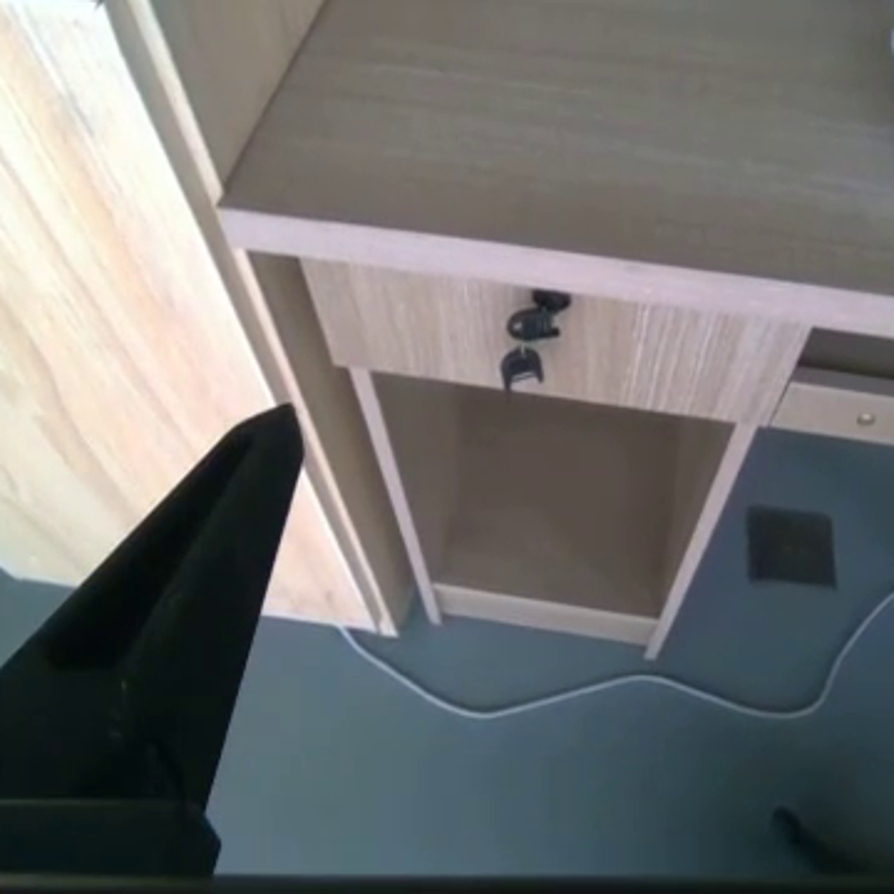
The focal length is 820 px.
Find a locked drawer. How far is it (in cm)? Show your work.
Location: (634, 356)
Opposite edges: (319, 312), (787, 375)
Span in pixels = √((787 − 319)² + (375 − 312)²) = 472 px
True span ≈ 28.3 cm
Depth = focal length × true span ÷ span in pixels = 820 × 28.3 ÷ 472 = 49.2 cm
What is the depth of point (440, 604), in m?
0.970
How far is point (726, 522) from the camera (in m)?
1.109
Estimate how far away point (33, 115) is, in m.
0.365
